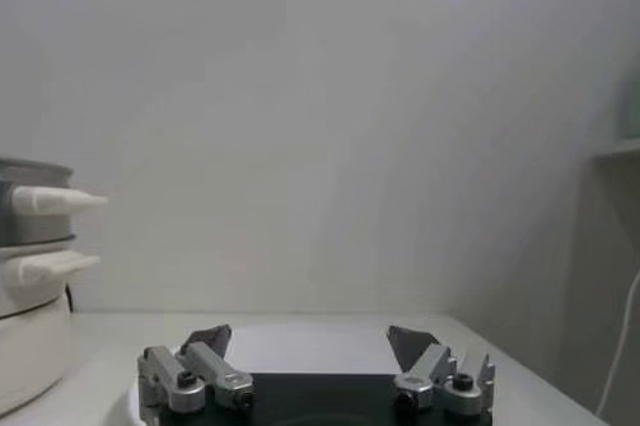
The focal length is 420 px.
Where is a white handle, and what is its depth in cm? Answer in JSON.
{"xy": [36, 200], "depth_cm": 35.2}
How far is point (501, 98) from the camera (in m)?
0.696
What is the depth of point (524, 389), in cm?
43.7
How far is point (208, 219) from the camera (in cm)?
69.8
